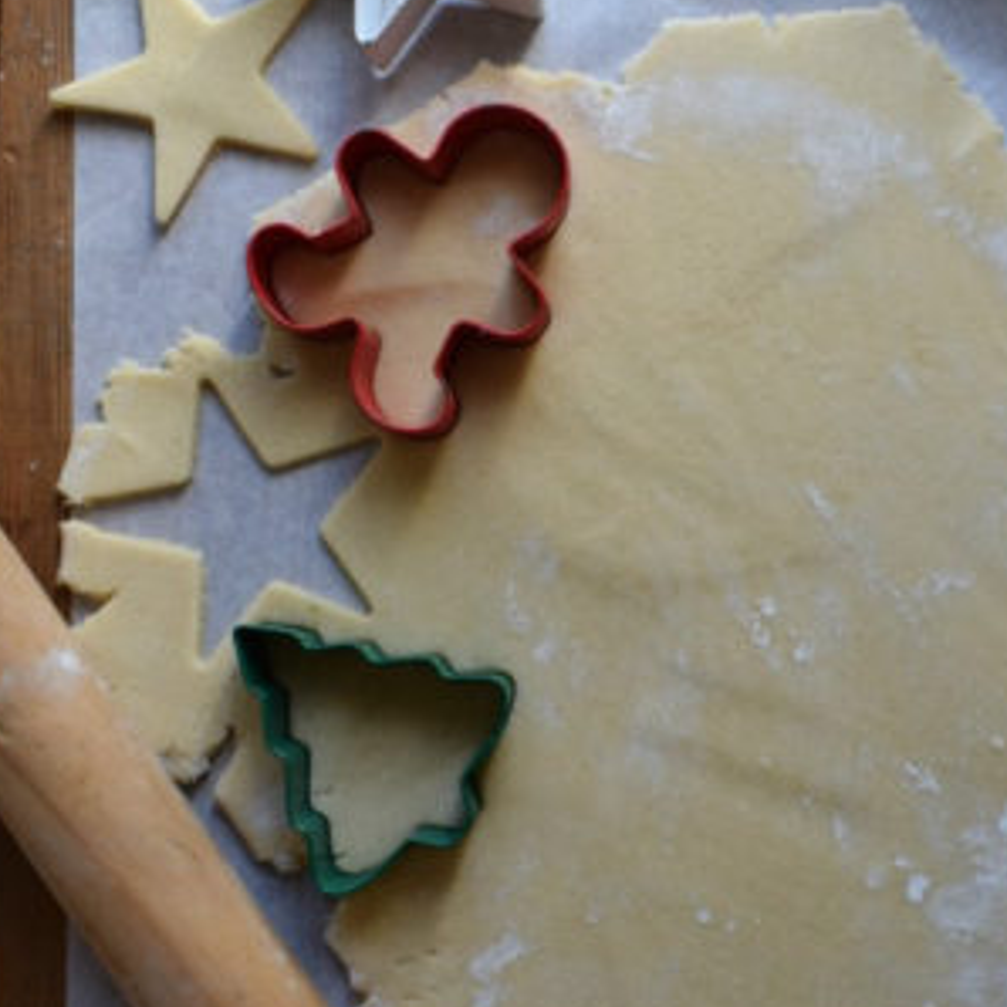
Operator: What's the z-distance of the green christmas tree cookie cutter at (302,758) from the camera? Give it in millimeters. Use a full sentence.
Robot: In this image, the depth of the green christmas tree cookie cutter at (302,758) is roughly 659 millimeters.
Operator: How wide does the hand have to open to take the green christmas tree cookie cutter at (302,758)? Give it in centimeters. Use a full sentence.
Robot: Edge to edge, the green christmas tree cookie cutter at (302,758) spans 7.6 centimeters.
